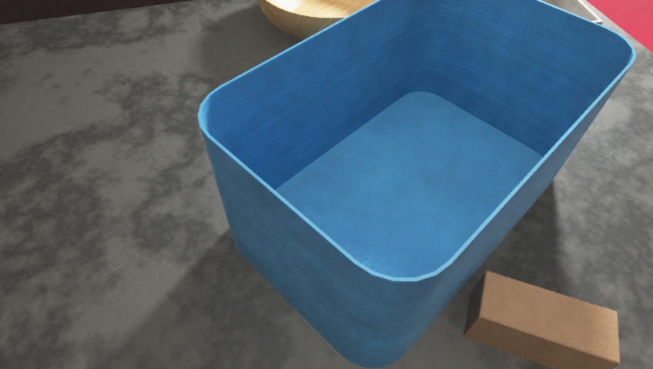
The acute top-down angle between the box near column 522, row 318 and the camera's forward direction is 71 deg.
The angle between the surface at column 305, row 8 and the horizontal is 0 deg.
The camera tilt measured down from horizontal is 52 deg.
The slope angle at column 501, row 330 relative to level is 90 deg.
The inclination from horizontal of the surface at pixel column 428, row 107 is 0 deg.
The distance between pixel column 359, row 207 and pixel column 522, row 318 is 14.8 cm.
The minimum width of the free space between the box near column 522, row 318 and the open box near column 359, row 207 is 0.7 cm.
